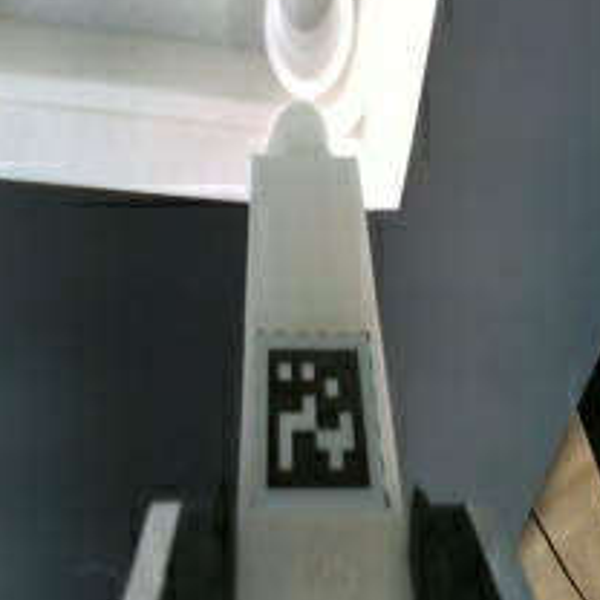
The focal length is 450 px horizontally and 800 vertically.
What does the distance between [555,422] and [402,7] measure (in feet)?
0.734

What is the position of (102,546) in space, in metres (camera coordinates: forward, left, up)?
(0.344, 0.149, -0.105)

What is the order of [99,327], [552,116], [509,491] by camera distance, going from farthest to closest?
[509,491] > [99,327] > [552,116]

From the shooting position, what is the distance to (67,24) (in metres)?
0.190

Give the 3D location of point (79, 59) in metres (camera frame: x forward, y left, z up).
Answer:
(0.182, 0.088, 0.054)

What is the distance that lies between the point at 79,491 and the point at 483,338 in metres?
0.273

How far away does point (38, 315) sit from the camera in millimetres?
254

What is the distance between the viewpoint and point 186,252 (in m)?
0.242

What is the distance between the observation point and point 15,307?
0.250m

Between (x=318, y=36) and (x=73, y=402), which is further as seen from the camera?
(x=73, y=402)

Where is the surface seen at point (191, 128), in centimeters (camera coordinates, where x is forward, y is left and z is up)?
(18.5, 4.4, 3.9)

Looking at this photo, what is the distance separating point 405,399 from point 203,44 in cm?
17.7

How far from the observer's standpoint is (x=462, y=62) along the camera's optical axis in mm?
206

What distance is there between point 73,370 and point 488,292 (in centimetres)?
24.4

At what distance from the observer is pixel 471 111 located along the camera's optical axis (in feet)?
0.710

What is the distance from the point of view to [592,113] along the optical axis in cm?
22.0

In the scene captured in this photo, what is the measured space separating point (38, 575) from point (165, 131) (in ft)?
0.911

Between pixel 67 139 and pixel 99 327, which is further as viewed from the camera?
pixel 99 327

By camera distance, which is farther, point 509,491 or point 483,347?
point 509,491

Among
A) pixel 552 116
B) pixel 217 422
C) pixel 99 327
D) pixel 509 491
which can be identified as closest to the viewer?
pixel 552 116

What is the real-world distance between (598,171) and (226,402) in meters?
0.219

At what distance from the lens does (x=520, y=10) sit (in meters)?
0.198

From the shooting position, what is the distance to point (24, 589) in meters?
0.364
